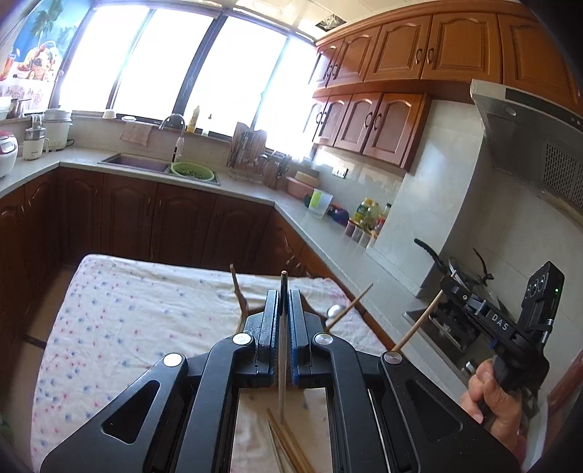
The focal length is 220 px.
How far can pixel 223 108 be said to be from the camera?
5.369ft

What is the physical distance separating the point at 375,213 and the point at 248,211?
783 millimetres

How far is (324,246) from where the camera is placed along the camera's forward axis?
0.948 meters

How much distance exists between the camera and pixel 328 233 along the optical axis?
3.780ft

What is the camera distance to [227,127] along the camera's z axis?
1.718 m

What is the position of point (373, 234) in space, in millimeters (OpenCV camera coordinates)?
(477, -21, 1089)

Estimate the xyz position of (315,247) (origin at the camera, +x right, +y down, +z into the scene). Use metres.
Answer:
(0.148, 0.038, 0.946)

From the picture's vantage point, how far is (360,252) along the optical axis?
104.8 centimetres

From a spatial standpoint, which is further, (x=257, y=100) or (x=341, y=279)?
(x=257, y=100)

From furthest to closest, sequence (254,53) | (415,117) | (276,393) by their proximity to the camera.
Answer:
1. (254,53)
2. (415,117)
3. (276,393)

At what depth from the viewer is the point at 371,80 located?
0.931m

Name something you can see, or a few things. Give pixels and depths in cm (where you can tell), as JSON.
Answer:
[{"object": "chopstick", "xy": [419, 320], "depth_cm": 20.7}, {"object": "cloth-covered table", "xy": [128, 320], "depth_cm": 34.1}, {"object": "thin dark-handled utensil", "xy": [281, 364]}, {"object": "sink", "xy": [160, 165], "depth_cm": 135.9}]

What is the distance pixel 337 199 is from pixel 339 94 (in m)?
0.827

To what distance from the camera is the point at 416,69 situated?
2.178 feet

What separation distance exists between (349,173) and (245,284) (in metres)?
1.370

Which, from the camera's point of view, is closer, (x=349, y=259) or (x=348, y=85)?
(x=349, y=259)

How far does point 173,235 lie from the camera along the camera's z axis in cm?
125.8

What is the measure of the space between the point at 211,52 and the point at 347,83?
3.944 ft
